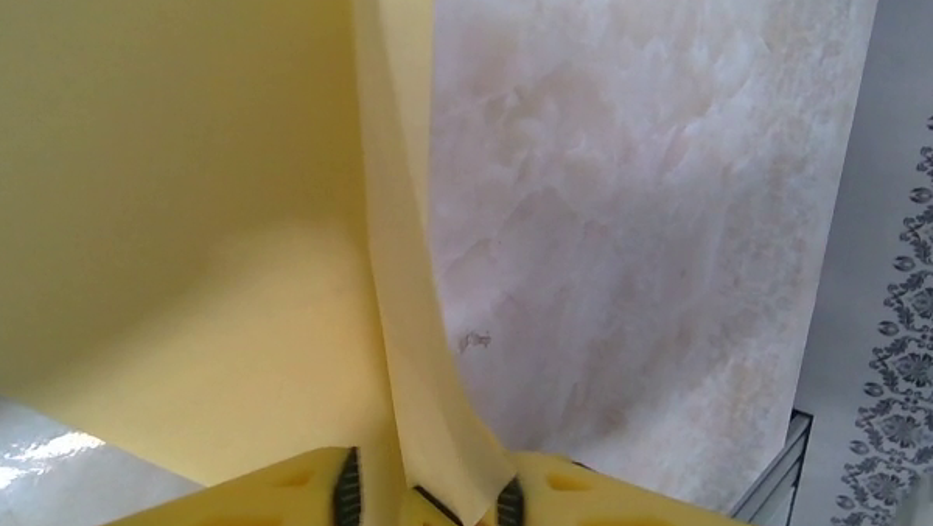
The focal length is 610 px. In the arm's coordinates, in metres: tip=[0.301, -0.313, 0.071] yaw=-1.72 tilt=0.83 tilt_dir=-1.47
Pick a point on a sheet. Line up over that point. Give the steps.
Sheet: pixel (157, 142)
Going straight down, the gripper lands at: (241, 368)
Gap right in the image ≈ -0.012 m
Gap up in the image ≈ 0.048 m
Image right, in the arm's axes = (cos(yaw), sin(yaw)) = (cos(-1.72), sin(-1.72)) = (-0.149, -0.989)
Image up, in the arm's axes = (-sin(yaw), cos(yaw)) = (0.989, -0.149)
Move = gap right * image right + gap up * image up = -0.012 * (-0.149, -0.989) + 0.048 * (0.989, -0.149) = (0.049, 0.005) m
New position = tip + move = (0.301, -0.313) + (0.049, 0.005) = (0.350, -0.308) m
Length of the move = sqrt(0.049^2 + 0.005^2) = 0.049 m
Already lined up (within 0.02 m)? 0.049 >= 0.02, so no
